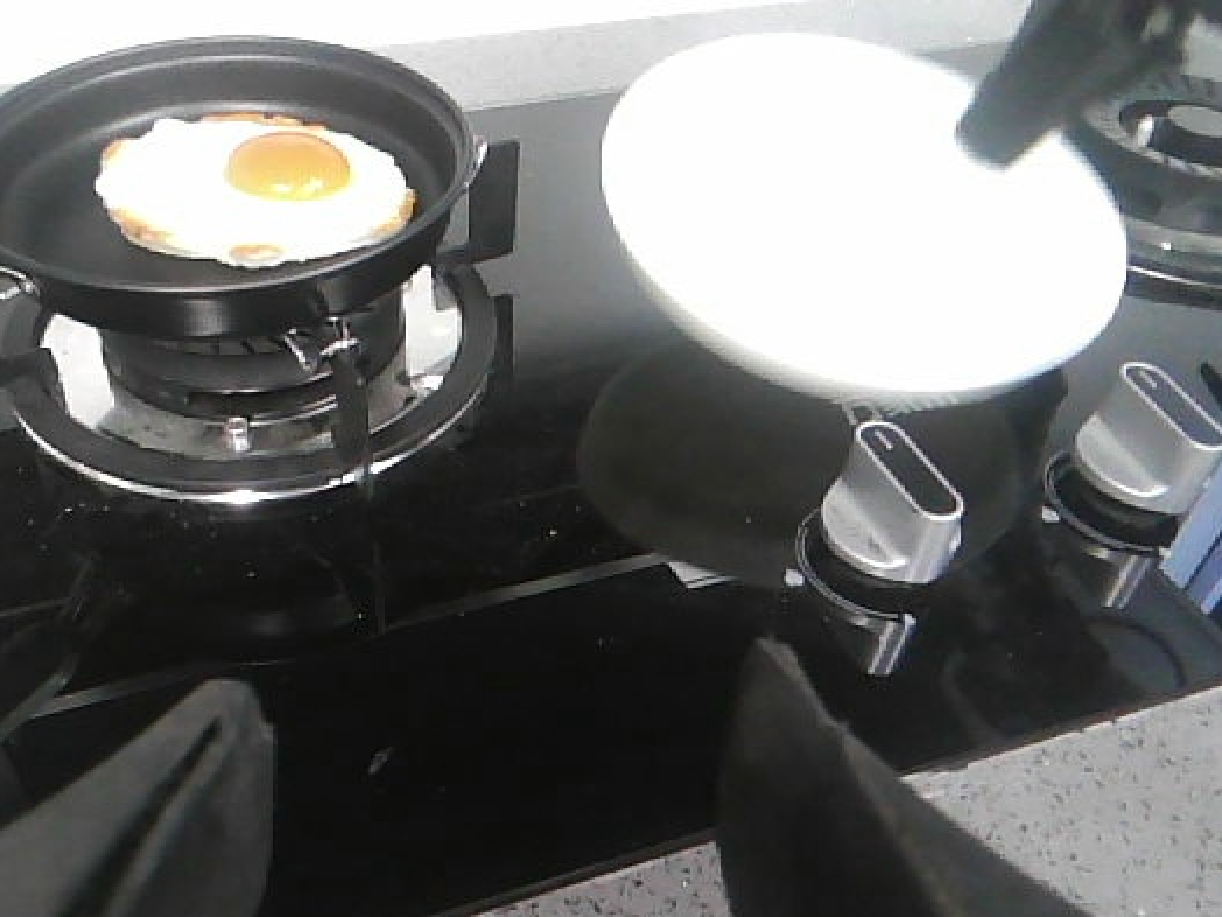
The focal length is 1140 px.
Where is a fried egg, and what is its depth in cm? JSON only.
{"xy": [236, 187], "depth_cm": 37.8}
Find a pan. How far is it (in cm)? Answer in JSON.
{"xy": [36, 234], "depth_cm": 37.2}
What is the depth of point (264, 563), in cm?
35.4
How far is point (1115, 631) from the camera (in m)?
0.342
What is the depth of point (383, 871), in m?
0.282
